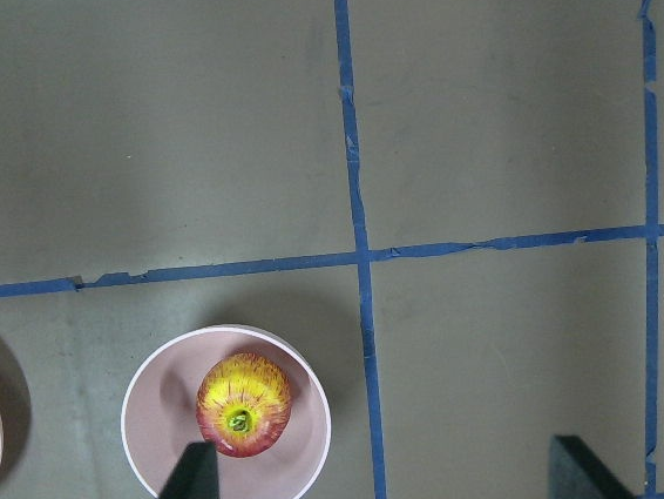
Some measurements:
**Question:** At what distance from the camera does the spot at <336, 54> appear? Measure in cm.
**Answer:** roughly 41.6 cm

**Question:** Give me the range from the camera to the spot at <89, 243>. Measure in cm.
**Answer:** roughly 43.9 cm

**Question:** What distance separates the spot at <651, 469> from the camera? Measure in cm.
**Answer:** roughly 46.2 cm

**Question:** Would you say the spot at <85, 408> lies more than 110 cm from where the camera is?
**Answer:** nope

